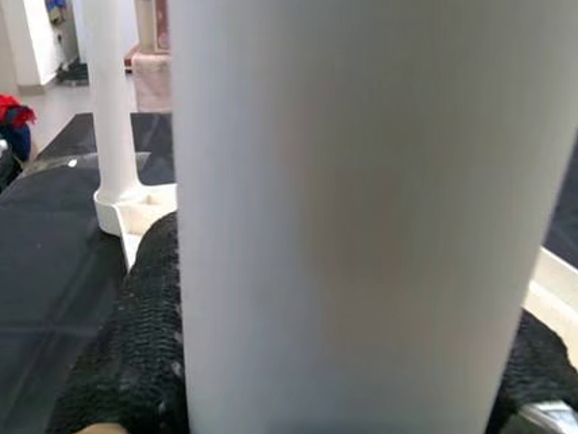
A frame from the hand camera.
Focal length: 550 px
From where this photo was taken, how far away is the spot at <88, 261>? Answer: 49.7 cm
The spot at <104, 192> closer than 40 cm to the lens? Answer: no
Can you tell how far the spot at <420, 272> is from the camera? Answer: 5.6 cm
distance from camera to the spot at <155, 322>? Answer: 6.3 cm
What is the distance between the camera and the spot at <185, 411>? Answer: 6.0 cm
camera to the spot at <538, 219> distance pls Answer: 5.9 cm
